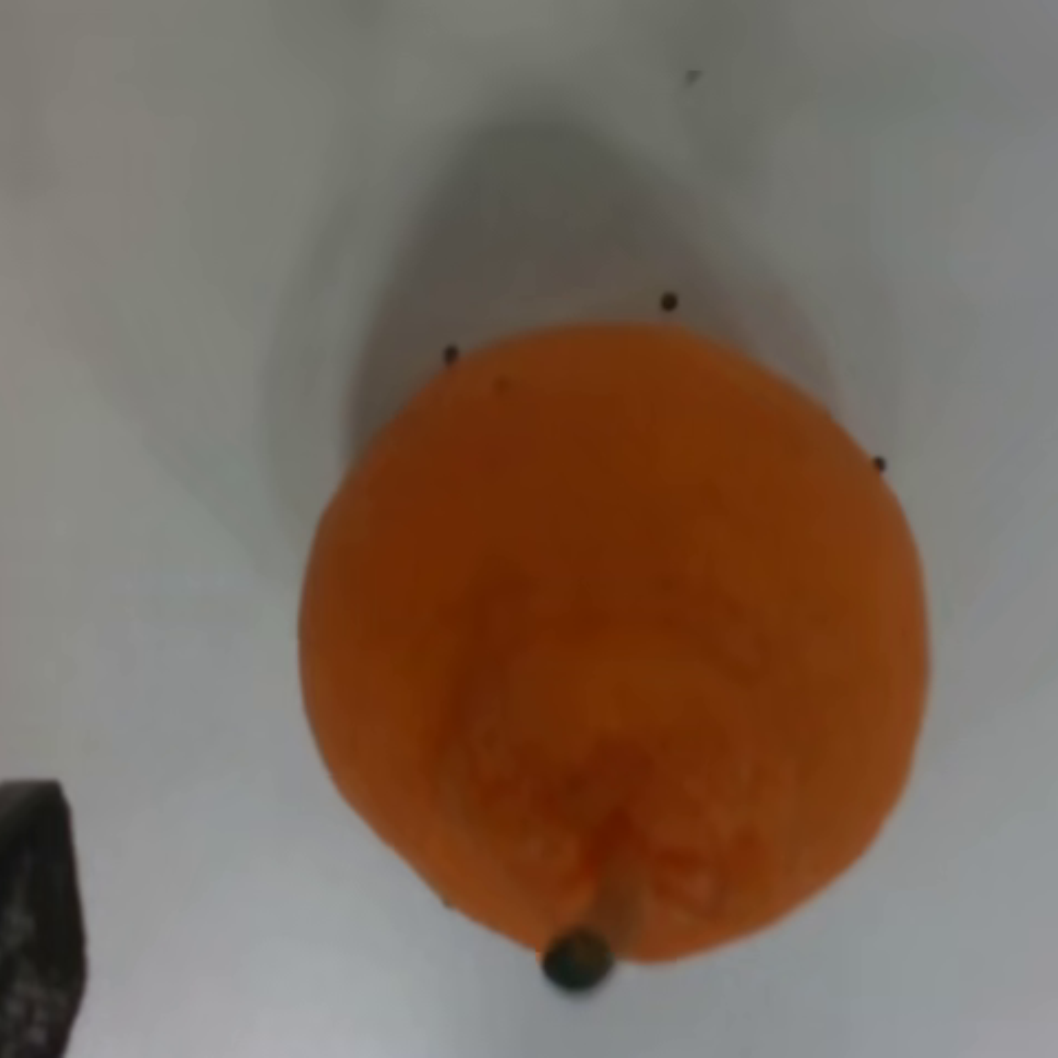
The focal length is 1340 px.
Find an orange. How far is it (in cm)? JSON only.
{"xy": [616, 638], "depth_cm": 14.4}
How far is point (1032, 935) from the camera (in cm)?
23.4
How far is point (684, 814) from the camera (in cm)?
13.9
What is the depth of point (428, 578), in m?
0.15
